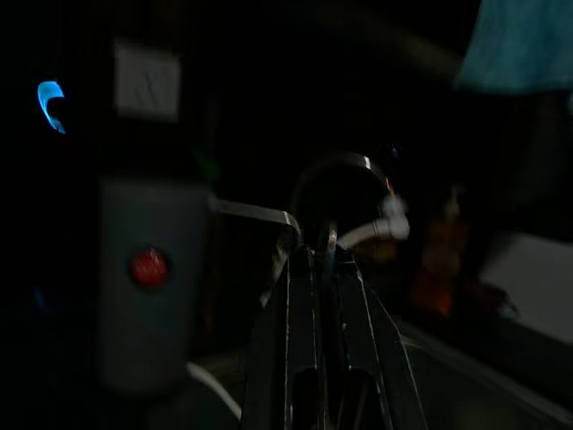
Query: Does the surface at (x=450, y=367) sit beyond the 100 cm mark from the camera?
Result: No
Query: What distance separates the surface at (x=431, y=298) from the camera, in cm? Just the number.
Result: 78.4
Query: How distant is the surface at (x=148, y=317) from the surface at (x=380, y=383), in cm? Just the number.
Result: 39.3
Query: How far is the surface at (x=380, y=383) from where the picture was taken, in cm? Just the number.
Result: 6.4
Query: Report the point-to-point distance between the surface at (x=191, y=226) and the surface at (x=157, y=106). Use cm. Just the number.
Result: 20.0
Query: The surface at (x=157, y=106) or the surface at (x=191, y=226), farther from camera?
Result: surface at (x=157, y=106)
Query: I want to know how far the surface at (x=431, y=298) is from the surface at (x=250, y=384). Use cm. Just the number.
Result: 80.4
